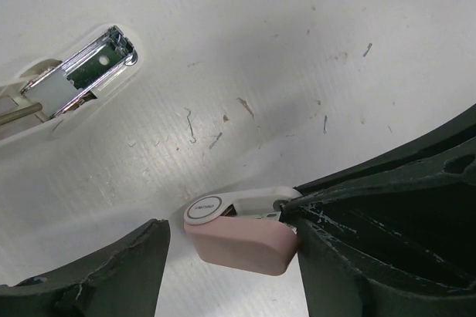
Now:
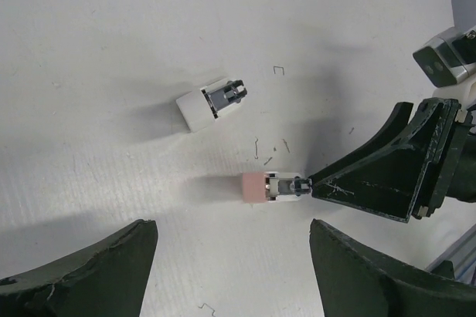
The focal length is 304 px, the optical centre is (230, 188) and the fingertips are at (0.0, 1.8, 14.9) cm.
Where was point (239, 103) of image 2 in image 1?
[133, 62]
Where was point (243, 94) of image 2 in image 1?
[130, 48]
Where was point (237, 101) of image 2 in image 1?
[124, 61]
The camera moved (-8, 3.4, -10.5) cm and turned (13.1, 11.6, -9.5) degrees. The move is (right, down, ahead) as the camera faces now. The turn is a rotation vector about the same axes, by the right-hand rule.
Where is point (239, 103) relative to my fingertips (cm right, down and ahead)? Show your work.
In image 1: (133, 62)
Lens distortion: small
Without the rotation = (133, 62) rotated by (-13.1, -11.6, 9.5) degrees = (87, 112)
Shift in x = 87 - 239 = -152 px
Pixels from centre = 87 - 230 = -143 px
Depth = (focal length * move right - pixels from centre * move ahead) / shift = (304 * (-8) - (-143) * (-10.5)) / (-152) = (-2432 - 1501.5) / (-152) = -3933.5 / (-152) = 25.9 cm
Right of the camera = (x - centre x) * depth / focal length = (239 - 230) * 25.9 / 304 = 0.8 cm
Down from the camera = (y - centre y) * depth / focal length = (103 - 188) * 25.9 / 304 = -7.2 cm
From the fingertips = (right, down, depth) - fingertips = (0.8, -7.2, 25.9) - (0.0, 1.8, 14.9) = (0.8, -9.0, 11.0) cm
If I closed now, would that point be between the fingertips? no
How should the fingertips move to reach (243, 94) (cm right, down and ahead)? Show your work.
In image 1: (130, 48)
Lens distortion: small
Without the rotation = (130, 48) rotated by (-13.1, -11.6, 9.5) degrees = (88, 99)
Shift in x = 88 - 243 = -155 px
Pixels from centre = 88 - 230 = -142 px
Depth = (focal length * move right - pixels from centre * move ahead) / shift = (304 * (-8) - (-142) * (-10.5)) / (-155) = (-2432 - 1491) / (-155) = -3923 / (-155) = 25.3 cm
Right of the camera = (x - centre x) * depth / focal length = (243 - 230) * 25.3 / 304 = 1.1 cm
Down from the camera = (y - centre y) * depth / focal length = (94 - 188) * 25.3 / 304 = -7.8 cm
From the fingertips = (right, down, depth) - fingertips = (1.1, -7.8, 25.3) - (0.0, 1.8, 14.9) = (1.1, -9.6, 10.4) cm
If I closed now, would that point be between the fingertips? no
